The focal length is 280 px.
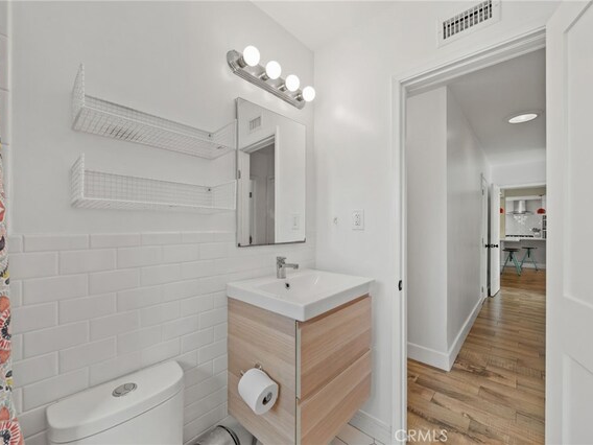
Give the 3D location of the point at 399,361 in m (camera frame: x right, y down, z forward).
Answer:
(0.57, 0.78, 1.57)

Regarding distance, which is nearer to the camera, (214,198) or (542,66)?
(214,198)

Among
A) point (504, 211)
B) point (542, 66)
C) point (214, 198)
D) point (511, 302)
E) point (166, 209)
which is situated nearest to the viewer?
point (166, 209)

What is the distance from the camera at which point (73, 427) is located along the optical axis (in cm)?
81

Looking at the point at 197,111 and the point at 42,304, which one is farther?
the point at 197,111

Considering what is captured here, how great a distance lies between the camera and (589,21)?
34.7 inches

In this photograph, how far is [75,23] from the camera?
3.28ft

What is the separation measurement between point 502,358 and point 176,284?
115 inches

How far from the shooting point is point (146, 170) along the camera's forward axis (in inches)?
46.3

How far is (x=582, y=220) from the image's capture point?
0.91m

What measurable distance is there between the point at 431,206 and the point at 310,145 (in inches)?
50.7

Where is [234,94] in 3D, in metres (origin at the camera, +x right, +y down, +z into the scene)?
(-0.34, -0.70, 1.51)

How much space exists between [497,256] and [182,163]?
6006 millimetres

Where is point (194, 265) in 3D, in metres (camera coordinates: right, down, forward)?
(-0.48, 0.20, 1.31)

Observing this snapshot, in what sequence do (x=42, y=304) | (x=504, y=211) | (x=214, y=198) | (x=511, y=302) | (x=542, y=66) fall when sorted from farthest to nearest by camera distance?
(x=504, y=211) → (x=511, y=302) → (x=542, y=66) → (x=214, y=198) → (x=42, y=304)

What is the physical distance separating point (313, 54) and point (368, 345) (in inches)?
77.1

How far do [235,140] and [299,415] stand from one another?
4.28 ft

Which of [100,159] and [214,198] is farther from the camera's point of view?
[214,198]

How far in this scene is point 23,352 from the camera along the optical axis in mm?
878

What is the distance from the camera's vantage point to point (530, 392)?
6.74 feet

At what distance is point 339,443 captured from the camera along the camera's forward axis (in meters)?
1.60

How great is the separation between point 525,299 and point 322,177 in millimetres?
4675

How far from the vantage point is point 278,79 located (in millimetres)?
1672
